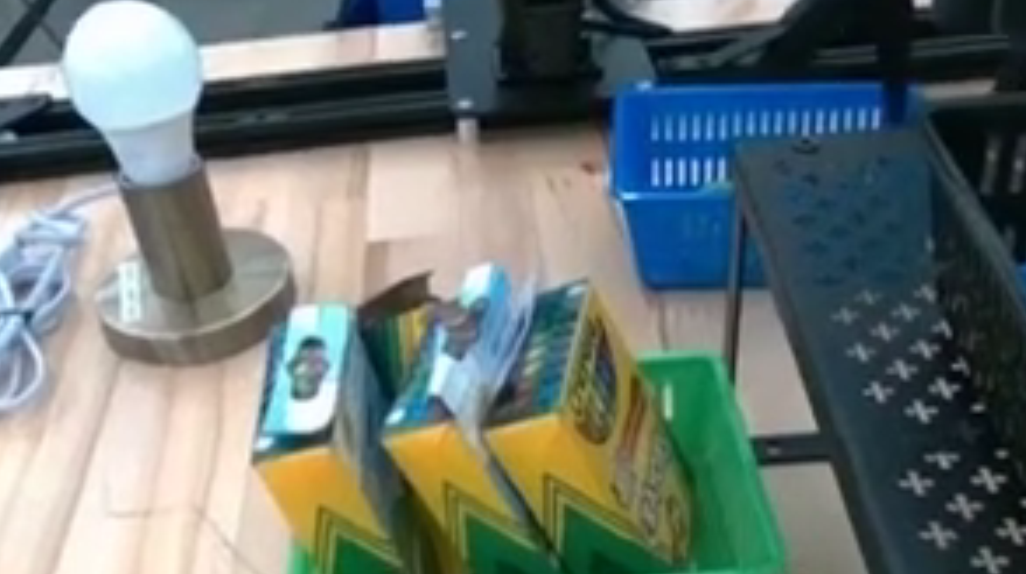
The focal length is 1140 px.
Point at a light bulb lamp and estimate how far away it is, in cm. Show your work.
Pixel: (197, 299)
Endpoints: (155, 8), (203, 362)
Size in the image = sqrt((203 - 155)^2 + (362 - 8)^2) = 357 px
Real size: about 15.6 cm
Distance = focal length * real size / size in the image = 1140 * 15.6 / 357 = 49.8 cm
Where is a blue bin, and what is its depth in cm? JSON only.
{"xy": [681, 124], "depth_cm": 58.5}
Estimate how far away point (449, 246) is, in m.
0.60
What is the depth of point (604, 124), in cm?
68.5
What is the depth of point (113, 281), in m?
0.56
